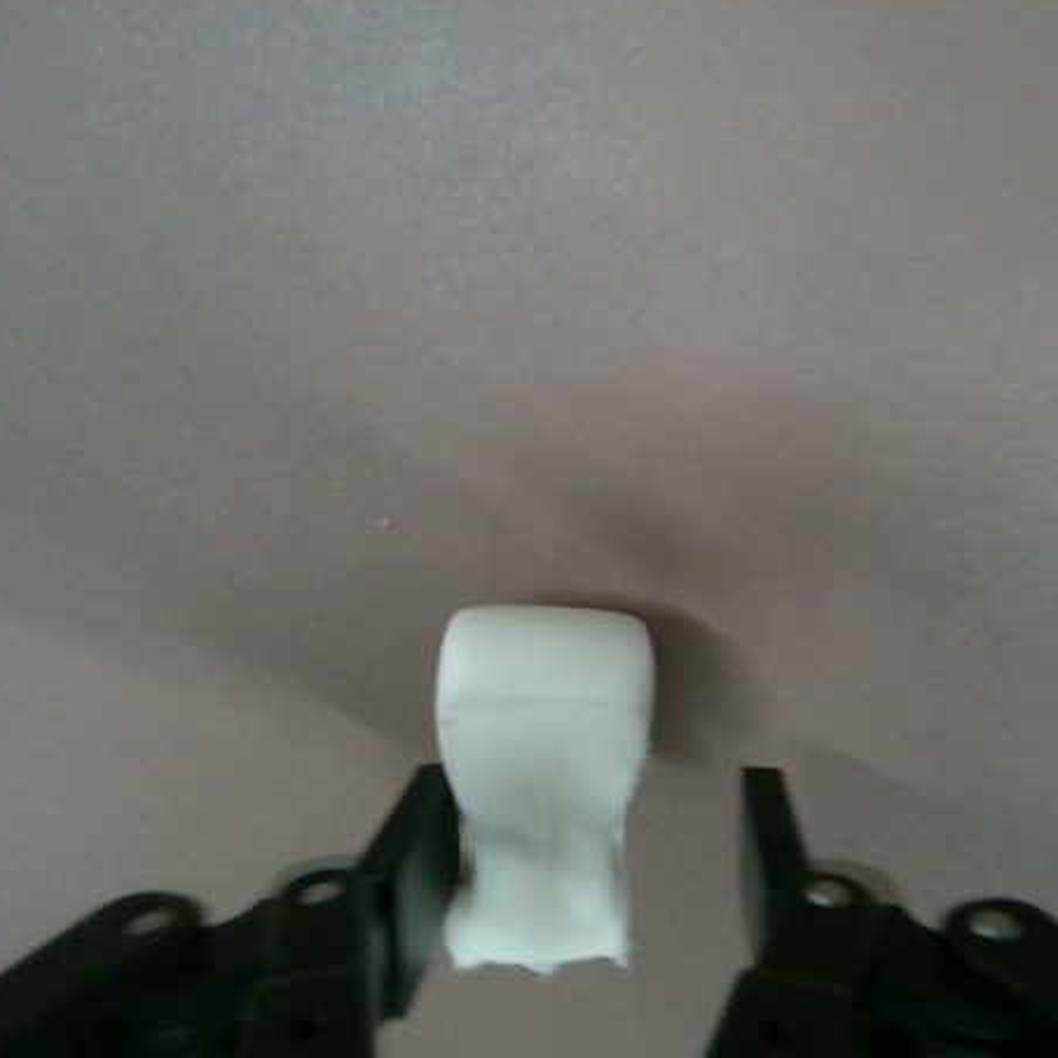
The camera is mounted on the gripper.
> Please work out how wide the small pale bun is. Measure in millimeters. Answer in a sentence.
The width of the small pale bun is 30 millimeters.
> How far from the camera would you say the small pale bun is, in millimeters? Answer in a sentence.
The distance from the camera to the small pale bun is 146 millimeters.
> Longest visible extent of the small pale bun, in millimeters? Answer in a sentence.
The estimated length of the small pale bun is 60 millimeters.
